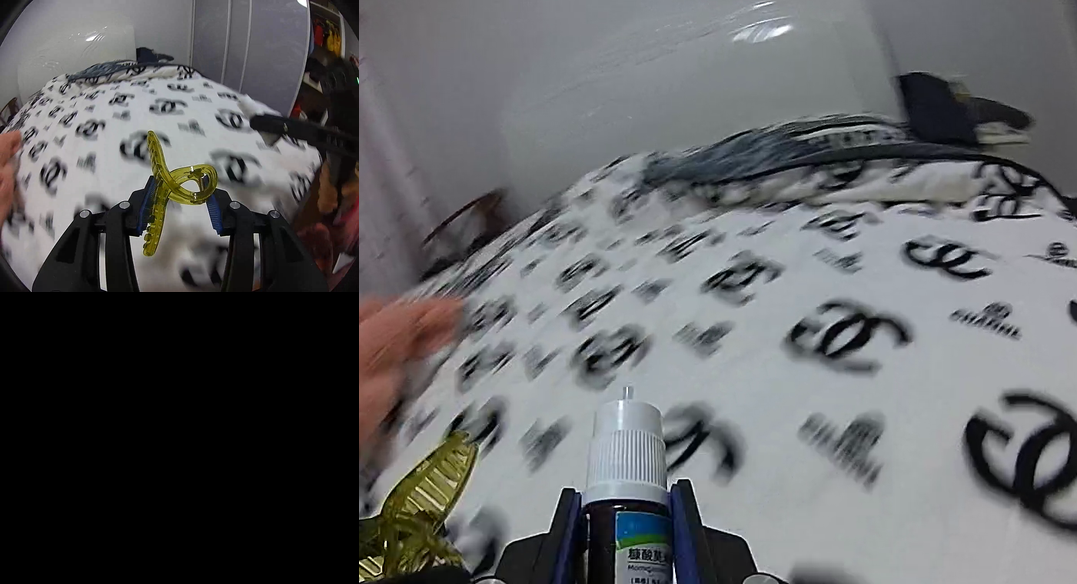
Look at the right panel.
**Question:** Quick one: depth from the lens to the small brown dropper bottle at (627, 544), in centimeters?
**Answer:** 9.4

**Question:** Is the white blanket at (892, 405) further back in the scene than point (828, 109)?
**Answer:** No.

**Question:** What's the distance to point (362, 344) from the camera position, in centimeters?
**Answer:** 50.0

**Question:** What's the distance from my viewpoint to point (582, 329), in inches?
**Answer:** 24.2

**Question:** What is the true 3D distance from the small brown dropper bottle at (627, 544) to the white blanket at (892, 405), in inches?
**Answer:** 10.2

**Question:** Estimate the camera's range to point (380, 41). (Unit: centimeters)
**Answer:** 188.0

